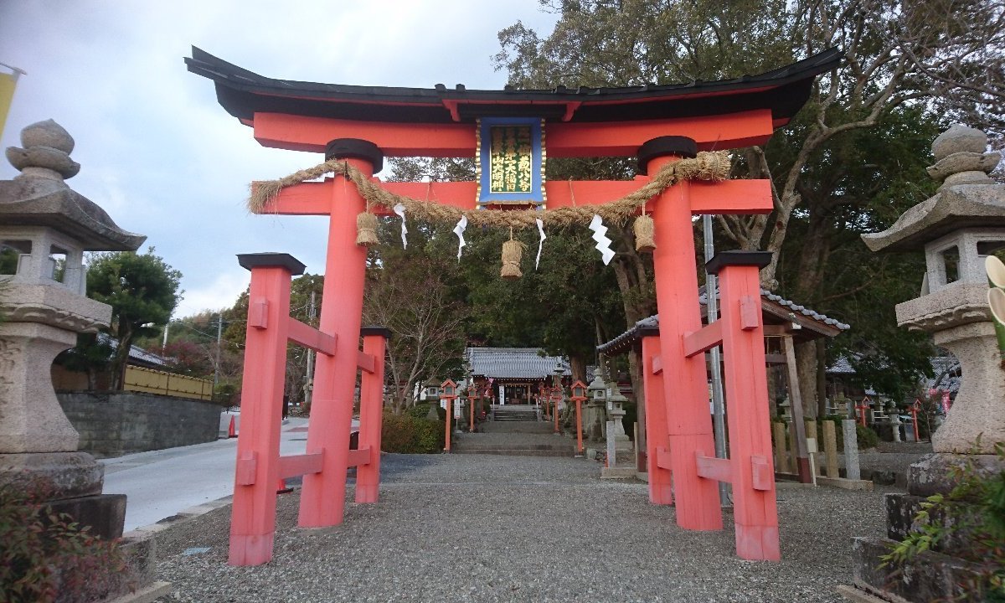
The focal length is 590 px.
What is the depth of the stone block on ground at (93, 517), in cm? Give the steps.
Endpoints: (47, 502), (126, 502)
Actual size ≈ 38.4 cm
Size in the image = 126 - 47 = 79 px
Depth = focal length · actual size / size in the image = 590 · 38.4 / 79 = 286.8 cm
